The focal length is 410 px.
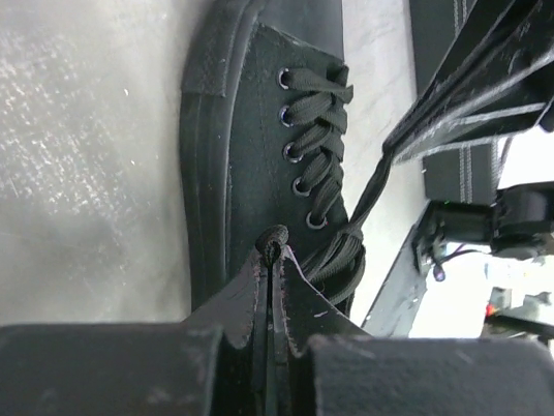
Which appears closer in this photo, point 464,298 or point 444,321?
point 444,321

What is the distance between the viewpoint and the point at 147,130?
0.168 metres

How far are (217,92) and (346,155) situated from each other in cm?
18.2

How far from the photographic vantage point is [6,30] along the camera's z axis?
0.122 meters

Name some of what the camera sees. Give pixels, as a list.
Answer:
- bunched black lace [274, 242]

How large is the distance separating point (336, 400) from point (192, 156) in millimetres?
159

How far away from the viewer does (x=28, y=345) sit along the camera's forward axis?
0.033m

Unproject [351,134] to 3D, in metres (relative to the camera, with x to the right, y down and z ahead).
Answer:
(0.061, -0.060, 0.330)

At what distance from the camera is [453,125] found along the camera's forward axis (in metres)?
0.209

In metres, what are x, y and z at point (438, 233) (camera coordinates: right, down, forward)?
(0.210, 0.033, 0.528)

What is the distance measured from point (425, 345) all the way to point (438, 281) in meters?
0.600

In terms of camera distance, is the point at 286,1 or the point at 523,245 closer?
the point at 286,1

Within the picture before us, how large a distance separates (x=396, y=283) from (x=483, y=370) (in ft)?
1.456

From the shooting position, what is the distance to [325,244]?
0.197 m

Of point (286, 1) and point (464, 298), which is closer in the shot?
point (286, 1)

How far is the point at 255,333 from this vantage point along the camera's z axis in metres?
0.075

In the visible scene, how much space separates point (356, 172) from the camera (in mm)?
343

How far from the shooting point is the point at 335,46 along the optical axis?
0.205m
